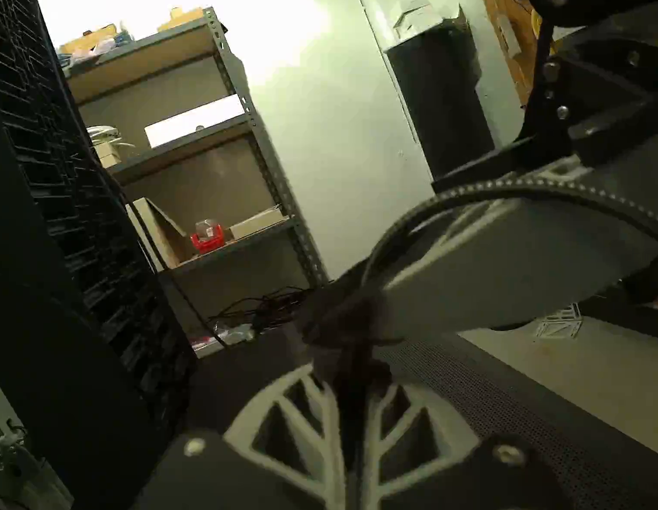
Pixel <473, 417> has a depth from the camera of three hundred fifteen millimetres.
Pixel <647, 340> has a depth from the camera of one thousand two hundred thirty-three millimetres.
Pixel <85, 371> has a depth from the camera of four hundred forty-five millimetres.
